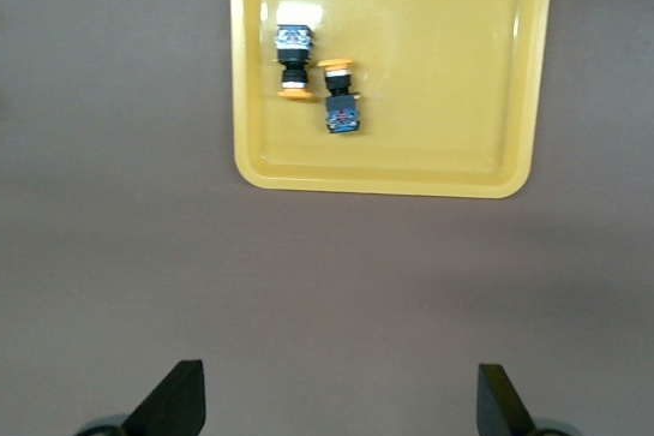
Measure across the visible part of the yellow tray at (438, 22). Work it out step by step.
True size ≈ 34.0 cm
Opposite edges: (232, 60), (541, 73)
Size in pixels = sqrt((541 - 232)^2 + (73 - 60)^2) = 309 px
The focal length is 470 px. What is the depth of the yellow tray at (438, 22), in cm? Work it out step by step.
Distance = focal length * true size / size in pixels = 470 * 34.0 / 309 = 51.7 cm
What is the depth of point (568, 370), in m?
0.607
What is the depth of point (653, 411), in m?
0.619
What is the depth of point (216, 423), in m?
0.634
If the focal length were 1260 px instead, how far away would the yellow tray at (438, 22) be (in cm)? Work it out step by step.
Distance = focal length * true size / size in pixels = 1260 * 34.0 / 309 = 138.6 cm
